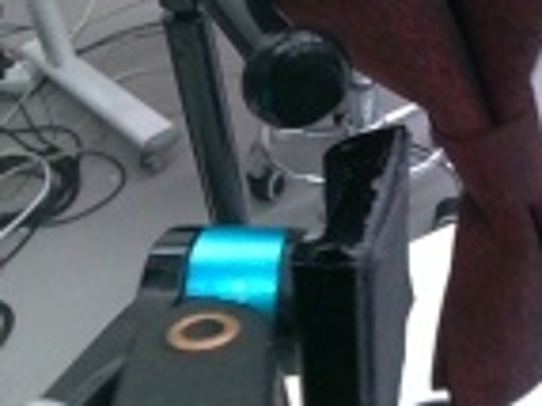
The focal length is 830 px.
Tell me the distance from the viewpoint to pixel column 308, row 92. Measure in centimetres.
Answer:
9.1 centimetres
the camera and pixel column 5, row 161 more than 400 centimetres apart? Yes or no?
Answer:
No
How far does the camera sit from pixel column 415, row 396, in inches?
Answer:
9.7 inches
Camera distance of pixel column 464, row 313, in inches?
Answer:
5.4 inches
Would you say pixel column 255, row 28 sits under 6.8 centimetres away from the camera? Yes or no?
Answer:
No
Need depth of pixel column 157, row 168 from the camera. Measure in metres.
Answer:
1.526 metres
